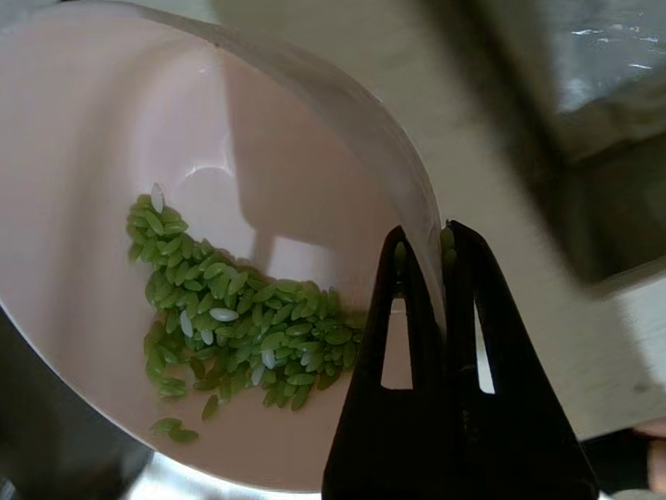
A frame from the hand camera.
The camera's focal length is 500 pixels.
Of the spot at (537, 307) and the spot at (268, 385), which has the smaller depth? spot at (268, 385)
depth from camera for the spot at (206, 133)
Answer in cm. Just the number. 17.7
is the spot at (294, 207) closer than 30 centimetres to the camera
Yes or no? yes
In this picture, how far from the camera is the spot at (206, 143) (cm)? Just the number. 17.9
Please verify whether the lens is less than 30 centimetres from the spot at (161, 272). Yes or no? yes
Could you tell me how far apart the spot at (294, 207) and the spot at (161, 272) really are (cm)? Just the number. 5.8
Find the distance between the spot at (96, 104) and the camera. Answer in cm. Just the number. 16.0
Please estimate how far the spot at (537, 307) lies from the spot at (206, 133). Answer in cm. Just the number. 22.7
